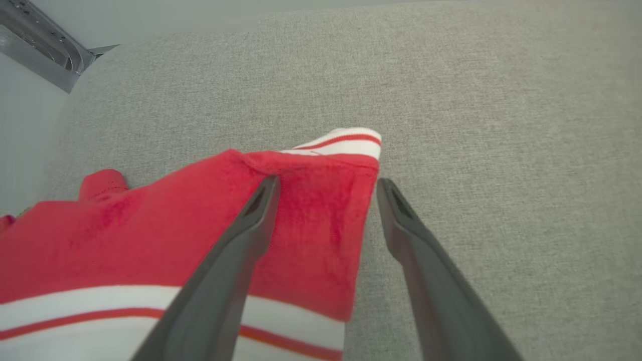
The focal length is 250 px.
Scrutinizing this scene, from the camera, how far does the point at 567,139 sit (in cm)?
16.3

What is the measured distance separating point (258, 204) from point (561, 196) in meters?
0.187

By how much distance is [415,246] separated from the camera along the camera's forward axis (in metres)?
0.074

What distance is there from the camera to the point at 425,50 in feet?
0.648

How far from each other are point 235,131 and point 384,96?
11.4 cm

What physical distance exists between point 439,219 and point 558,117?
4.82 inches

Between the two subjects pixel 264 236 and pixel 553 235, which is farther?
pixel 553 235

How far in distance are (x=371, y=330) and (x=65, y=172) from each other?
0.253 m

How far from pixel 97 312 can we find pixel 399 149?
17.5cm

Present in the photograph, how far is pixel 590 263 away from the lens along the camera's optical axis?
0.448ft

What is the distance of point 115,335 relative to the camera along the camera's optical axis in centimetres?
8.8

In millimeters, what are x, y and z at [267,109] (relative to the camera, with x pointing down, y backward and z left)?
(-47, -184, 41)

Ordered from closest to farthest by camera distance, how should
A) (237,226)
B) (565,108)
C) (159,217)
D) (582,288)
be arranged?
(237,226) → (159,217) → (582,288) → (565,108)

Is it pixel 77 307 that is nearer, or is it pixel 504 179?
pixel 77 307

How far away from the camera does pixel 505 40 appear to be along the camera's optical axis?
0.657 feet

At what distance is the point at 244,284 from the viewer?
7.1cm

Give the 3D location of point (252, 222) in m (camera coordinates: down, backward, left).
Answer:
(0.016, -0.079, 0.022)

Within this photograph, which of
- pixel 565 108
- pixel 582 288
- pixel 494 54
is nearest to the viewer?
pixel 582 288

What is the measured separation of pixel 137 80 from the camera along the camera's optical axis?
211mm

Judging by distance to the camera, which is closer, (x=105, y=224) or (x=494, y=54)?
(x=105, y=224)

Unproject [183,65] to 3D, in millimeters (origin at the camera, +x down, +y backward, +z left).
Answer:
(-94, -210, 120)

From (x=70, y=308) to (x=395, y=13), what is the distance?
0.291m

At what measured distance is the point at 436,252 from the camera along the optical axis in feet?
0.231
